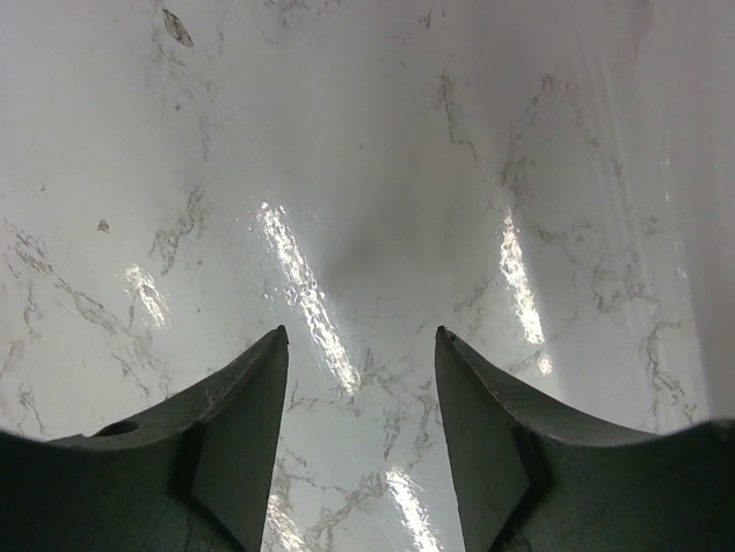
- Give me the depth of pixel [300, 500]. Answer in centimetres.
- I'd say 21.3 cm.
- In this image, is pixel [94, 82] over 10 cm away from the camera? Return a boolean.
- true
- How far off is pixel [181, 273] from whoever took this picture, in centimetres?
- It's roughly 18.1 cm from the lens.
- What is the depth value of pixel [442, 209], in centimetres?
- I'd estimate 15.8 cm.
